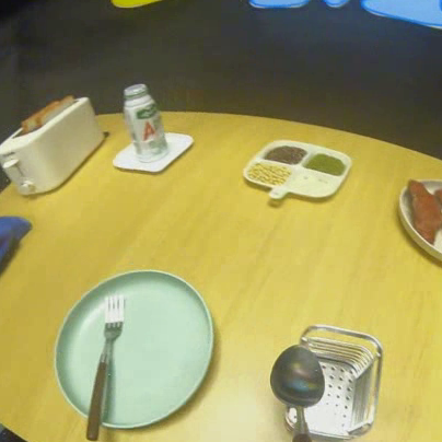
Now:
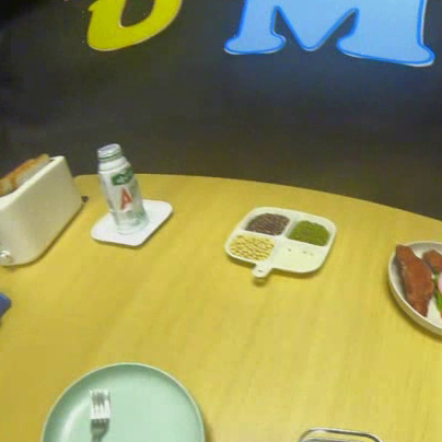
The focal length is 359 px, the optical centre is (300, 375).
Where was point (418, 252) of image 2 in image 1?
[430, 188]
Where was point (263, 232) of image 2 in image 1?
[280, 161]
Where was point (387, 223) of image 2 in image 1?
[402, 162]
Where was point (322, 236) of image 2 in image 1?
[338, 168]
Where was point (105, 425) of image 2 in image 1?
[119, 328]
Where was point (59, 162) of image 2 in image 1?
[83, 102]
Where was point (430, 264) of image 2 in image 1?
[441, 200]
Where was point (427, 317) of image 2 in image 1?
[434, 245]
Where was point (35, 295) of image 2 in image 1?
[55, 219]
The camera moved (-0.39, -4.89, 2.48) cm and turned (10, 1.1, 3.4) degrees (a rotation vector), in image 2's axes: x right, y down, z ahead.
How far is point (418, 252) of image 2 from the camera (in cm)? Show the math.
Same point in image 1: (430, 188)
Lens distortion: too large to triangulate
Estimated depth: about 55.6 cm
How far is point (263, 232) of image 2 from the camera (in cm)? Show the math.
Same point in image 1: (280, 161)
Lens distortion: too large to triangulate
Estimated depth: about 55.0 cm
